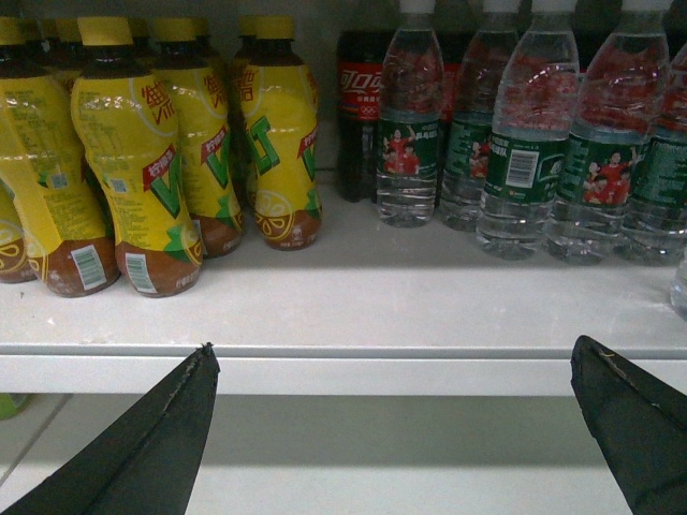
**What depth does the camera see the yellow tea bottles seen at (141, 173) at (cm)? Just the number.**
30.6

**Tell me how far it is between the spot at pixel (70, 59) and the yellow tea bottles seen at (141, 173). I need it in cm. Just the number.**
10.5

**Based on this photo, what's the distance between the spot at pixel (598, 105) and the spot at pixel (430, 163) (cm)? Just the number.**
15.7

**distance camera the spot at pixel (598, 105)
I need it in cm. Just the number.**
34.5

